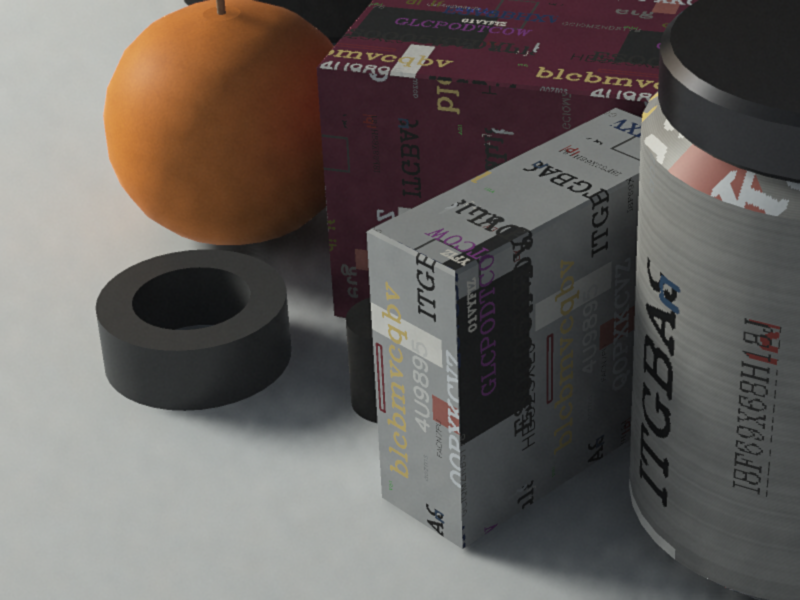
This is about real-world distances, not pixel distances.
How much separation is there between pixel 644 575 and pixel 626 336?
0.195 feet

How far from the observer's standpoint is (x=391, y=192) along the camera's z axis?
0.49 metres

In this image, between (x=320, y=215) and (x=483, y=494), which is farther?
(x=320, y=215)

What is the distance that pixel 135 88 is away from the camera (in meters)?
0.52

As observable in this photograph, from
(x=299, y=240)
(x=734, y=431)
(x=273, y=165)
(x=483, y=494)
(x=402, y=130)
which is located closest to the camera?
(x=734, y=431)

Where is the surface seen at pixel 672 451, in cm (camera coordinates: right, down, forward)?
(6.0, 3.3, 40.0)

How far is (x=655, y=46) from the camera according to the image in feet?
1.56

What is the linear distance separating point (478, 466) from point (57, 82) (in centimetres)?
30.1

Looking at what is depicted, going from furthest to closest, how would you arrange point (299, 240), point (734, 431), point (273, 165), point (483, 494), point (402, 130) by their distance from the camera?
point (299, 240) > point (273, 165) > point (402, 130) > point (483, 494) > point (734, 431)

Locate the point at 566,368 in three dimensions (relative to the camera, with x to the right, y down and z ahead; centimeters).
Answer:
(3.9, 1.6, 43.0)

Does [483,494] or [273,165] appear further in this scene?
[273,165]

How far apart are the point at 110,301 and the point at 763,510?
19.2 cm

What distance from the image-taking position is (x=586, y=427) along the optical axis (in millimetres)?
445

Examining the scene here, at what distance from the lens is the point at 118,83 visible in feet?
1.73

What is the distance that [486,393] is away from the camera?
0.41 metres

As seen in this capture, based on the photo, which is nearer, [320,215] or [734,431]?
[734,431]

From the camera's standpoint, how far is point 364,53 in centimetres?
48.0

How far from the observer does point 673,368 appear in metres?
0.39

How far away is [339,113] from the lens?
0.48 m

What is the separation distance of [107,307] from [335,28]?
21.4 centimetres

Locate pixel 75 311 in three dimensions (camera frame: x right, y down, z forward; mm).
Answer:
(-93, 3, 525)

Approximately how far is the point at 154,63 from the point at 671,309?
0.646ft

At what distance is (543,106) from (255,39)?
0.10 meters
